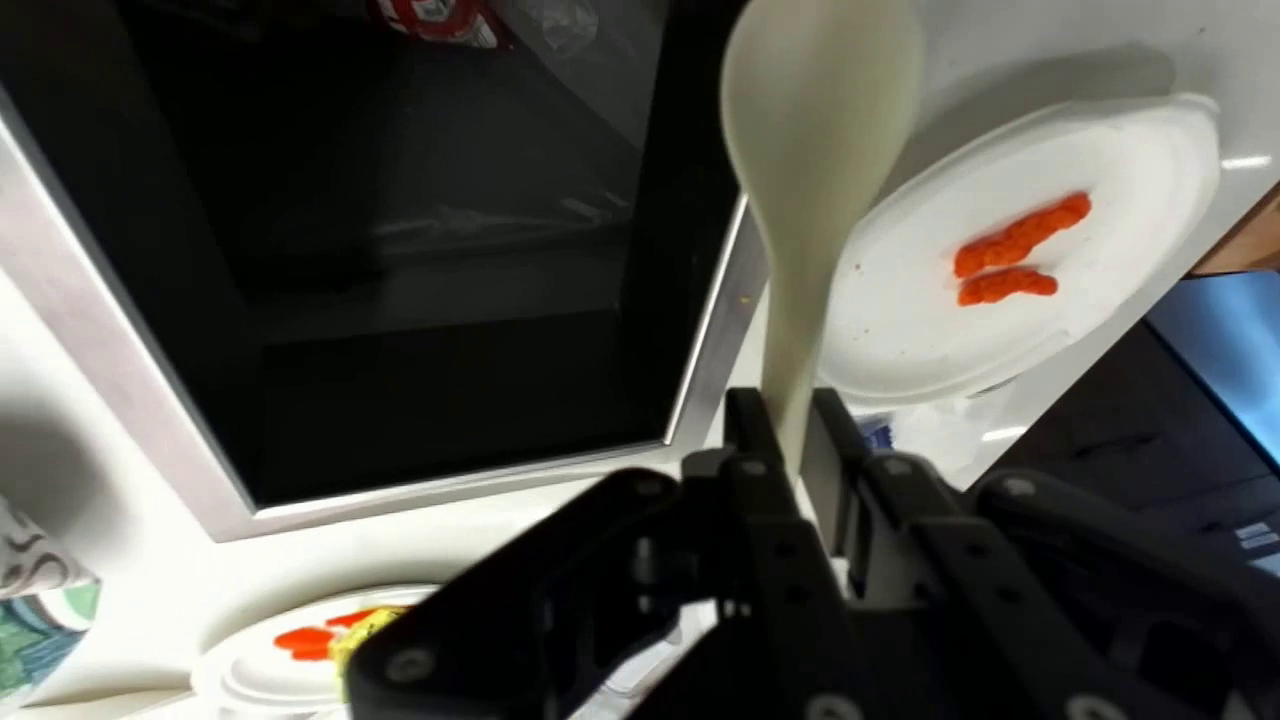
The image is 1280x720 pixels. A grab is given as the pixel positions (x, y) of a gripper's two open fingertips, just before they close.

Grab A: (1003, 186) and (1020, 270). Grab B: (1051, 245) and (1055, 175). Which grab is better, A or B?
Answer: B

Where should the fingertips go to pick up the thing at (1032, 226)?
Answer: [[1023, 190], [1035, 253]]

